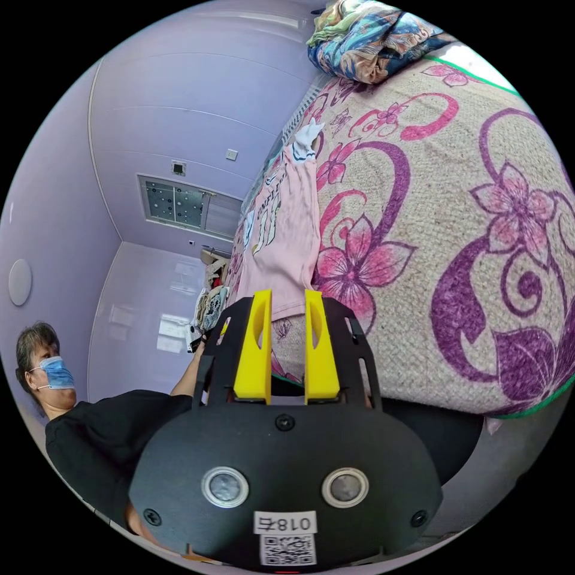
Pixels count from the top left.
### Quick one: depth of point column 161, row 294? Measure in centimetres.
The camera is 277.9cm from point column 161, row 294.

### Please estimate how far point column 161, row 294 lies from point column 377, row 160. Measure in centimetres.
372.5cm or so.

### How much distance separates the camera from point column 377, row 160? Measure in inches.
About 6.7in from the camera.

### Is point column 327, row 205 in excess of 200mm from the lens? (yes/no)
Yes.

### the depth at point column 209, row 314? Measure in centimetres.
Approximately 99.8cm.

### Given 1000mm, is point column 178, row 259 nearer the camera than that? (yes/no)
No.

